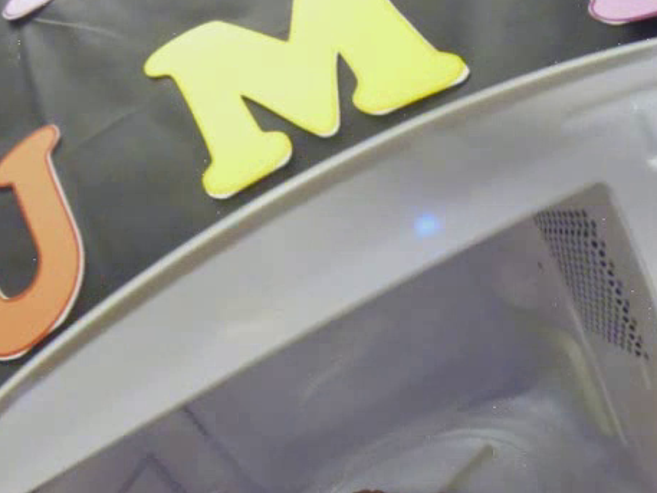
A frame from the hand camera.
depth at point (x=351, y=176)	10.3 cm
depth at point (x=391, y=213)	10.5 cm
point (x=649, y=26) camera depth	50.7 cm
